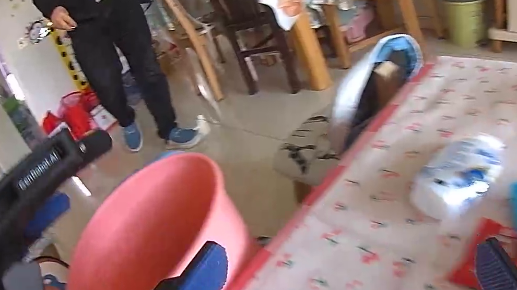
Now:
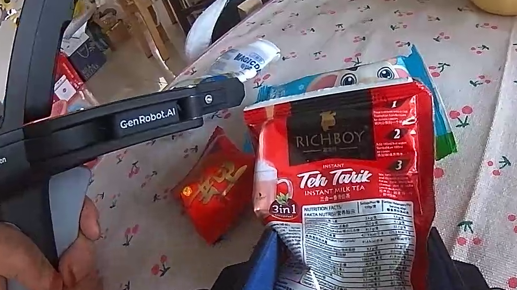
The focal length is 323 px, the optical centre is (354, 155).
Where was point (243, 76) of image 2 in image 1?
[493, 171]
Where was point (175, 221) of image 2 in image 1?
out of view
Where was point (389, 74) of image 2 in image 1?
out of view
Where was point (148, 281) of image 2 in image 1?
out of view
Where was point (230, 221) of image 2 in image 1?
out of view
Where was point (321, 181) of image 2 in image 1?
out of view
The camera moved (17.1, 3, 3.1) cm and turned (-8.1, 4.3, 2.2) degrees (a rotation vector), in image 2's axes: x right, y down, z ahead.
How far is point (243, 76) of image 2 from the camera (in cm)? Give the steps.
Same point in image 1: (493, 171)
Lens distortion: too large to triangulate
Depth ≈ 20.9 cm
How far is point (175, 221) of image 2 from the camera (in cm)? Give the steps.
Same point in image 1: out of view, so can't triangulate
Depth ≈ 16.8 cm
